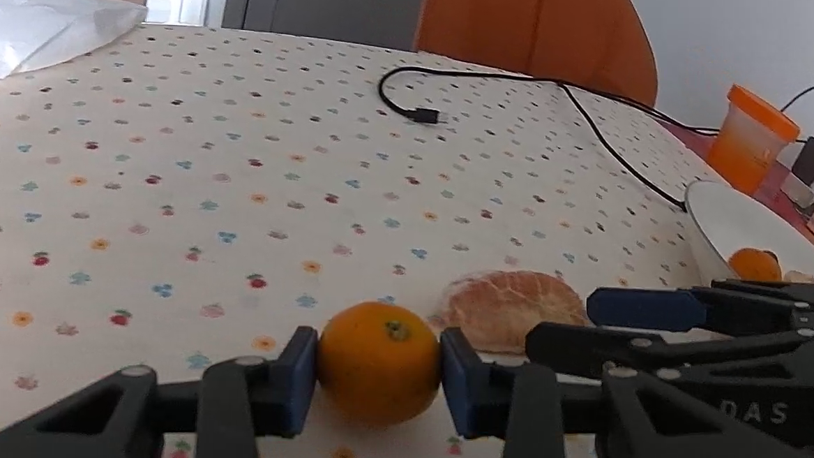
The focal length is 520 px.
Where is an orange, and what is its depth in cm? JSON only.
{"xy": [378, 353], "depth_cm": 13.2}
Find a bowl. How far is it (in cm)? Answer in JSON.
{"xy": [722, 220], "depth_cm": 35.0}
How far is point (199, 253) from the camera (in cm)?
20.5
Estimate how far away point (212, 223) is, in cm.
22.2
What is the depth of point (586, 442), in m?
0.179
